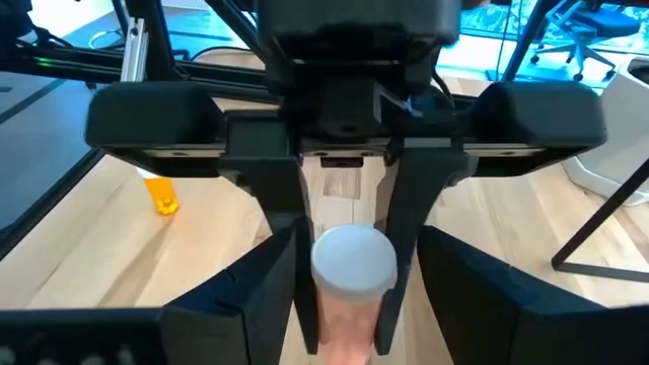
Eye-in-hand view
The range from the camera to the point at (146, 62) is 48 cm.
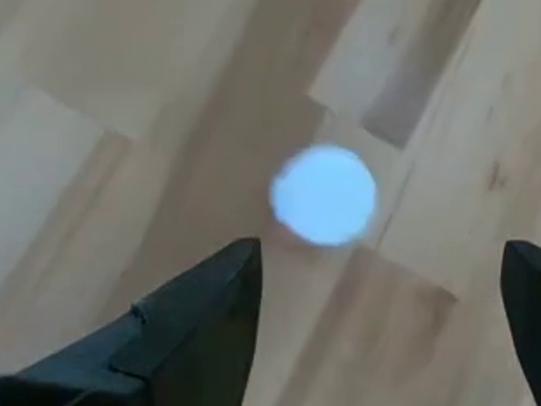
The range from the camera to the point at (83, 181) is 21 cm.
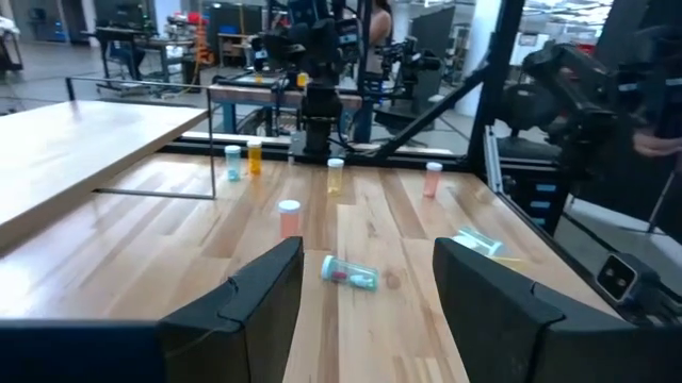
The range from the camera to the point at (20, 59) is 461 cm.
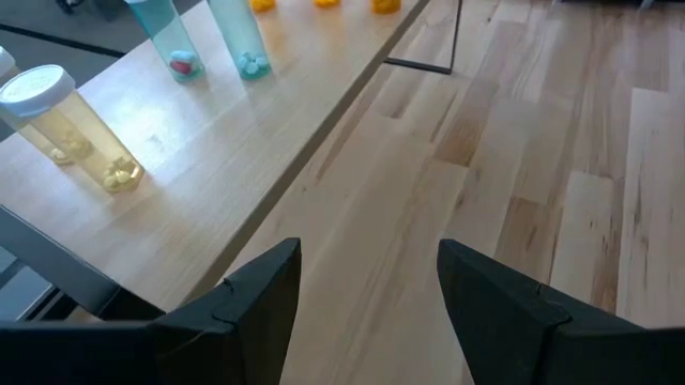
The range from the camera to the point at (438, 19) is 52 cm.
